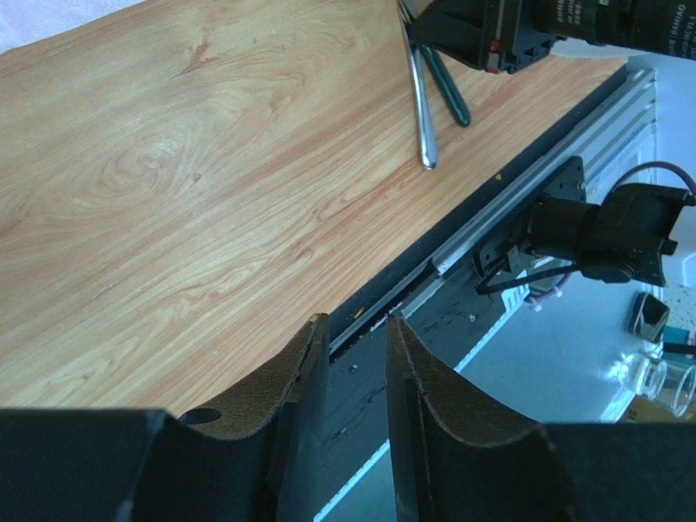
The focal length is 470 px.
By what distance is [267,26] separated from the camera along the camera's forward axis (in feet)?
0.96

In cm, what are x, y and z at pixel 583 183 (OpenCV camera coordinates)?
(28.1, -9.3, 55.4)

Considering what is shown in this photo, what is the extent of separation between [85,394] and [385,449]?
277mm

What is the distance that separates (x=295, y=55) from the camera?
30.8 centimetres

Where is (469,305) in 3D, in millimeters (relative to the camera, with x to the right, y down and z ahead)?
(125, 46, 483)

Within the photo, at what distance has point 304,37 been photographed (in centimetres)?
30.9

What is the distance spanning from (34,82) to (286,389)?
22.9 centimetres

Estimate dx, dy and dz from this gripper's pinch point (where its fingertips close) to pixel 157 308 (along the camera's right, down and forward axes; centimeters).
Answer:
(-12.0, 0.9, 14.2)

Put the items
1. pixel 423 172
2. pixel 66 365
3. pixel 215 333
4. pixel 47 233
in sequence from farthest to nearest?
pixel 423 172 → pixel 215 333 → pixel 66 365 → pixel 47 233

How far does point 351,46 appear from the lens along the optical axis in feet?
1.09

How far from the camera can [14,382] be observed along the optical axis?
25.3 centimetres

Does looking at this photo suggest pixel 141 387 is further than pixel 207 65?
Yes

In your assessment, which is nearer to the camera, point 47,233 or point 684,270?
point 47,233

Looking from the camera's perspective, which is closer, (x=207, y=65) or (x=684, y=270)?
(x=207, y=65)

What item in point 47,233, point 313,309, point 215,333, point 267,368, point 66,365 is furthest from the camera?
point 313,309

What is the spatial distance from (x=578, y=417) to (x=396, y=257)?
523mm

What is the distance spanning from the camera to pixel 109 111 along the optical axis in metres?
0.25

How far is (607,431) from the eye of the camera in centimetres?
3.2

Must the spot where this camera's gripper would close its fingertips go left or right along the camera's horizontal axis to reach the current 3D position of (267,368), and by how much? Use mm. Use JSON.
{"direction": "left", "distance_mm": 20}

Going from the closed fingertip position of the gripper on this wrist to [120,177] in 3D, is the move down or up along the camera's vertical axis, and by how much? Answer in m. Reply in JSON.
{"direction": "up", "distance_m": 0.066}

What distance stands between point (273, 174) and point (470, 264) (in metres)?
0.24

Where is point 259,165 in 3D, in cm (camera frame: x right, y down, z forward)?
(-5.8, -6.2, 31.1)

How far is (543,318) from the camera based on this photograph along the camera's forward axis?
1.919 feet

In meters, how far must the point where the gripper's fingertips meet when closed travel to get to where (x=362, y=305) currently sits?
0.25

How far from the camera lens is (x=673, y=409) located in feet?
2.39

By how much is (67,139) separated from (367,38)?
0.685 ft

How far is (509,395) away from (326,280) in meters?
0.34
